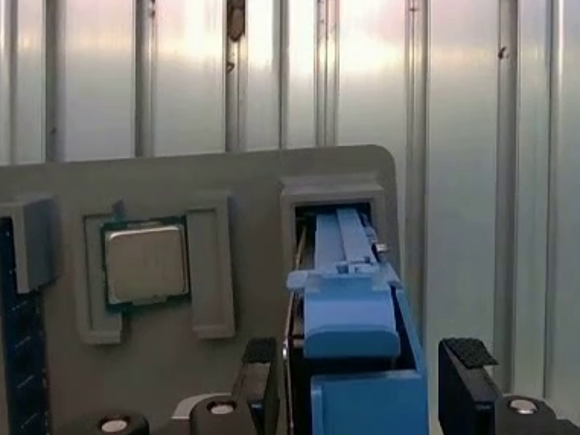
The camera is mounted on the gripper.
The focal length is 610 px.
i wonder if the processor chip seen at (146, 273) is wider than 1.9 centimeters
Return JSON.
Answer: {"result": true}
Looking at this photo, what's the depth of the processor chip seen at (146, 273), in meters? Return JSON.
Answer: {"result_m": 0.248}
